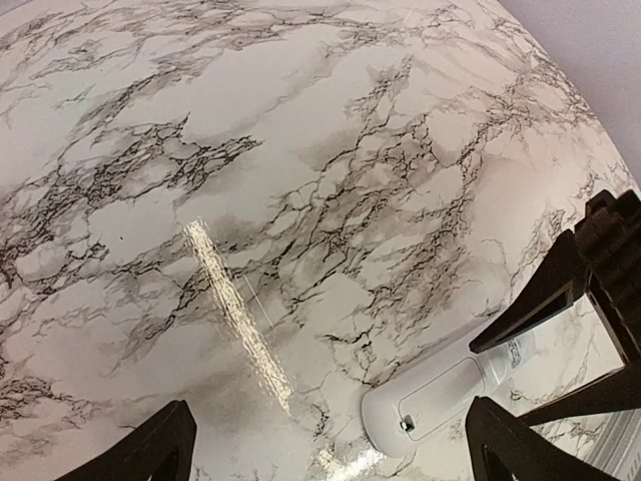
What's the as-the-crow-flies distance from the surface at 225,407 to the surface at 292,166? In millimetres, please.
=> approx. 154 millimetres
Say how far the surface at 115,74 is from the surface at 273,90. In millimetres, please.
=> approx. 131 millimetres
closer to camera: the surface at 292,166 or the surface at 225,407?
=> the surface at 225,407
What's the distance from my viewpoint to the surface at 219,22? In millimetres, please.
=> approx. 250 millimetres
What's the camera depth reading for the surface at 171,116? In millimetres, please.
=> approx. 208 millimetres
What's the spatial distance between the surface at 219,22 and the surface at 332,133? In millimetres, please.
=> approx. 157 millimetres
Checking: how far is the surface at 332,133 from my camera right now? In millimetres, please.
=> approx. 238 millimetres
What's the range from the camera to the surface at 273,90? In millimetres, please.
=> approx. 238 millimetres
